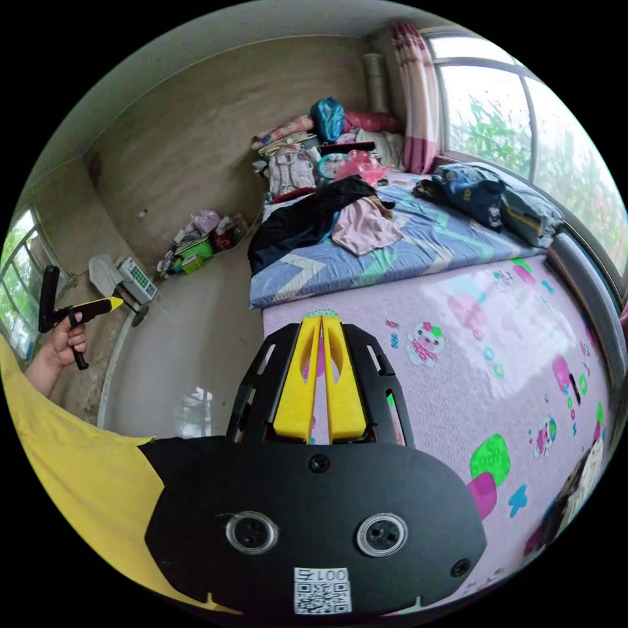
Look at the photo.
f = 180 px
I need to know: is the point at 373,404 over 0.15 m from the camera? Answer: Nope.
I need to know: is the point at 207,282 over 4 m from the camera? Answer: Nope.
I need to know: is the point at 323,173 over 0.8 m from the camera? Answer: Yep.
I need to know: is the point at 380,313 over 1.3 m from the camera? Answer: Nope.
